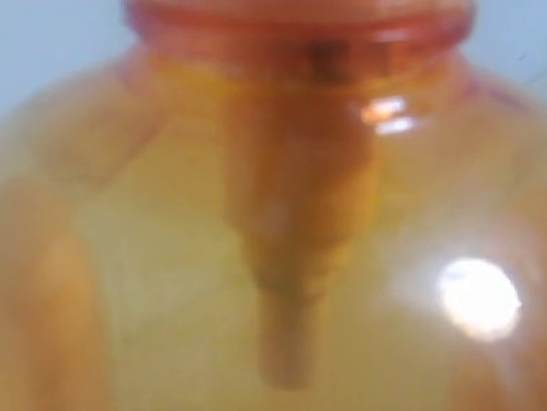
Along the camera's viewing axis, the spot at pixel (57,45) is 365 millimetres out.
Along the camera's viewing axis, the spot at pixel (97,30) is 362 millimetres out.
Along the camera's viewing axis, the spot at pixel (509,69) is 401 millimetres out.
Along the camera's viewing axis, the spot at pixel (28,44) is 362 millimetres out.
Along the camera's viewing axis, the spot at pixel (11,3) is 351 millimetres out.
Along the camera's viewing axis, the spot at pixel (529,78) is 405 millimetres out.
